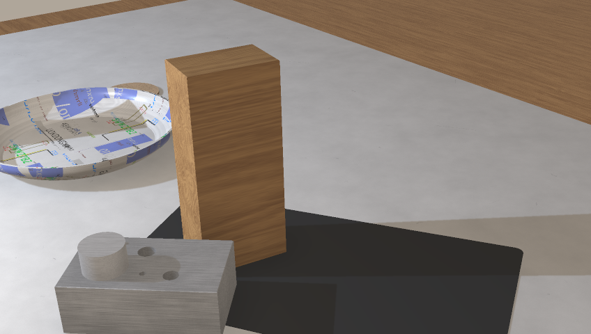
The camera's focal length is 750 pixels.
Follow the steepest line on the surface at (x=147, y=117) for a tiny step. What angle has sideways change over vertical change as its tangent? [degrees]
59
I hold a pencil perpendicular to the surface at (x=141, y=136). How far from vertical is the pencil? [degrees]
0
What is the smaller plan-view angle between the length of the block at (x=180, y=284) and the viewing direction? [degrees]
84
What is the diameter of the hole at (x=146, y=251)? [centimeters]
1.7
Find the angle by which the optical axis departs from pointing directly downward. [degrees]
63
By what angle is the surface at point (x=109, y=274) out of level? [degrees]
90
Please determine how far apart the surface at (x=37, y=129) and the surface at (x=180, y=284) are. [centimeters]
52.6
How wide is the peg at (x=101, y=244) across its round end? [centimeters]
4.1
